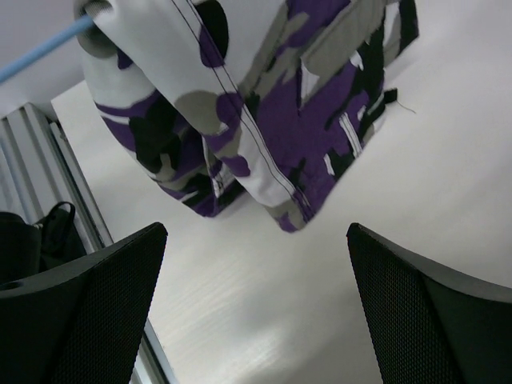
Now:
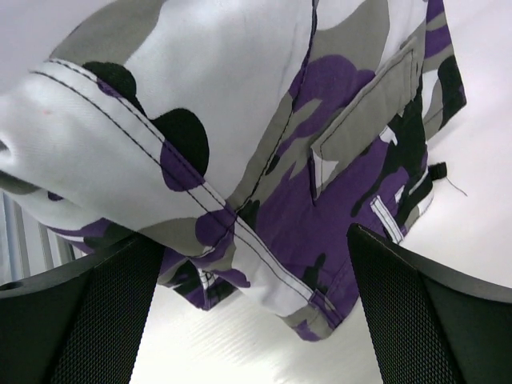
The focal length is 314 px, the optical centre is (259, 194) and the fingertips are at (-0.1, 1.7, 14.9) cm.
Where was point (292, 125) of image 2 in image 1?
[287, 32]
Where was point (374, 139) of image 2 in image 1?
[346, 62]
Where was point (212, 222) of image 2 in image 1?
[227, 102]
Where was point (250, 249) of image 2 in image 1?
[252, 138]
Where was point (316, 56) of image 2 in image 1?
out of view
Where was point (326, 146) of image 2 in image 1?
[312, 59]
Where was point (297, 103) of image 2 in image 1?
[291, 13]
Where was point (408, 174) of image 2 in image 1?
[368, 97]
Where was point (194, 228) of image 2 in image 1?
[215, 104]
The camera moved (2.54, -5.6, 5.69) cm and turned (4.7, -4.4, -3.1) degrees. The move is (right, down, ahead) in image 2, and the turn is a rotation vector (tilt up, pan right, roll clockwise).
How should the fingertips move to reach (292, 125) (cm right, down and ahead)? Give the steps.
In image 1: (287, 32)
Lens distortion: small
With the camera's turn undone = (287, 32) rotated by (-4.7, 4.4, 3.1) degrees = (318, 64)
Parallax in y = 64 - 125 = -61 px
Pixels from centre = 64 - 194 = -130 px
Depth = (focal length × move down - pixels from centre × move ahead) / parallax = (314 × (-5.6) - (-130) × 5.69) / (-61) = (-1758.4 - (-739.7)) / (-61) = -1018.7 / (-61) = 16.7 cm
Right of the camera = (x - centre x) × depth / focal length = (292 - 259) × 16.7 / 314 = 1.8 cm
Down from the camera = (y - centre y) × depth / focal length = (125 - 194) × 16.7 / 314 = -3.7 cm
Offset = (right, down, depth) - fingertips = (1.8, -3.7, 16.7) - (-0.1, 1.7, 14.9) = (1.9, -5.4, 1.8) cm
Between the fingers? no
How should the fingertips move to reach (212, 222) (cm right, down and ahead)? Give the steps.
In image 1: (227, 102)
Lens distortion: small
With the camera's turn undone = (227, 102) rotated by (-4.7, 4.4, 3.1) degrees = (256, 129)
Parallax in y = 129 - 222 = -93 px
Pixels from centre = 129 - 194 = -65 px
Depth = (focal length × move down - pixels from centre × move ahead) / parallax = (314 × (-5.6) - (-65) × 5.69) / (-93) = (-1758.4 - (-369.85)) / (-93) = -1388.55 / (-93) = 14.9 cm
Right of the camera = (x - centre x) × depth / focal length = (212 - 259) × 14.9 / 314 = -2.2 cm
Down from the camera = (y - centre y) × depth / focal length = (222 - 194) × 14.9 / 314 = 1.3 cm
Offset = (right, down, depth) - fingertips = (-2.2, 1.3, 14.9) - (-0.1, 1.7, 14.9) = (-2.1, -0.4, 0.0) cm
Between the fingers? maybe
